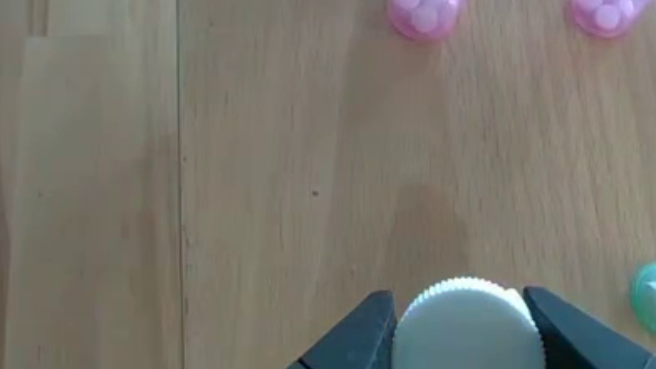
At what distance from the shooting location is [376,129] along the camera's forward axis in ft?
0.549

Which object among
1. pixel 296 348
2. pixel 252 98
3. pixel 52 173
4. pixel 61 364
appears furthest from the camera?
pixel 52 173

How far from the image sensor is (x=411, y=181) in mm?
162

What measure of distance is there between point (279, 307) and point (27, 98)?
0.814 ft

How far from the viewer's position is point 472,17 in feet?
0.594

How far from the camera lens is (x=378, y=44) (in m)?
0.177

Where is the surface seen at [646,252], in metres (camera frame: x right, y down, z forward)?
(0.100, 0.021, 0.157)

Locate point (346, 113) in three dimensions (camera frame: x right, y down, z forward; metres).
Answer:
(0.006, -0.022, 0.169)

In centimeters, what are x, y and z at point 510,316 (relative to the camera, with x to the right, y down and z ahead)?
(3.0, 2.2, 8.5)

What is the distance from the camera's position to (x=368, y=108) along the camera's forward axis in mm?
170

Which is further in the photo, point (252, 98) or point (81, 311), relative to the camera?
point (81, 311)

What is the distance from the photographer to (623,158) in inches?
6.57

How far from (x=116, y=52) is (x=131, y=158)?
66 millimetres

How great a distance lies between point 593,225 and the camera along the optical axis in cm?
15.9

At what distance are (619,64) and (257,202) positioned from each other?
0.130 meters

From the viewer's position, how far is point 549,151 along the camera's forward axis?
6.57 inches

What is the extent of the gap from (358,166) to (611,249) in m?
0.082

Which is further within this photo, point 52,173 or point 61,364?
point 52,173

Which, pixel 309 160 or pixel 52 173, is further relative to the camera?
pixel 52 173

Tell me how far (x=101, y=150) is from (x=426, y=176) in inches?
8.65

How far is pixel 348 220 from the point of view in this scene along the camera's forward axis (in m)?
0.158

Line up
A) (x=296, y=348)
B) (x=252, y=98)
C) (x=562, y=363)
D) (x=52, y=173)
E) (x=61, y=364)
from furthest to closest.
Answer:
1. (x=52, y=173)
2. (x=61, y=364)
3. (x=252, y=98)
4. (x=296, y=348)
5. (x=562, y=363)

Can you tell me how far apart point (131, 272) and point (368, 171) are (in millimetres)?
184
